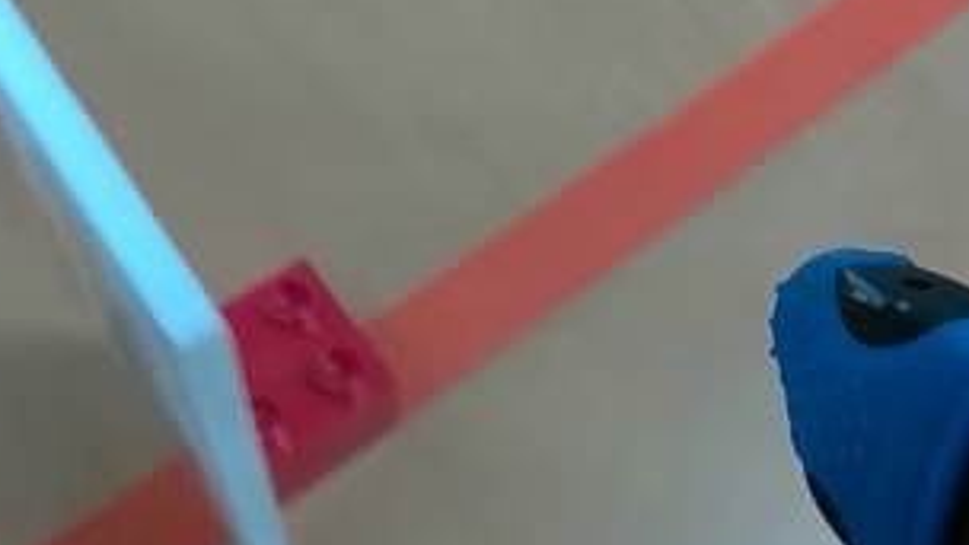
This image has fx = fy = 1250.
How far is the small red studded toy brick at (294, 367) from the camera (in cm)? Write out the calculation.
Actual size ≈ 3.7 cm
Opposite edges: (248, 290), (348, 456)
Size in the image = √((348 − 248)² + (456 − 290)²) = 194 px
Depth = focal length × actual size / size in the image = 1250 × 3.7 / 194 = 23.8 cm
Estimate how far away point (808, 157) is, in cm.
25.7
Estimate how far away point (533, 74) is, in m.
0.266
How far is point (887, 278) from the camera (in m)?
0.107
